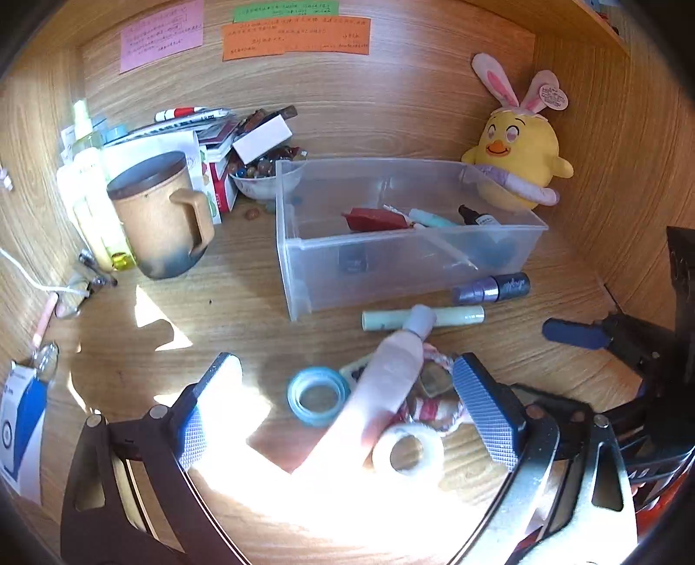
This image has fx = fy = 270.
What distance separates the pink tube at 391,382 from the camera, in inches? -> approximately 6.1 inches
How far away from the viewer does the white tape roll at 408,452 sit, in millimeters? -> approximately 141 millimeters
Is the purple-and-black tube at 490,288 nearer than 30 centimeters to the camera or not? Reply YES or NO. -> YES
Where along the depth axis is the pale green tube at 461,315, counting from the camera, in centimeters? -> approximately 20.5 centimeters
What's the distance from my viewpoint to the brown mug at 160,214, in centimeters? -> approximately 18.9 centimeters
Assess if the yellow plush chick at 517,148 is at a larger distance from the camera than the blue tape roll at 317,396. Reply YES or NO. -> YES
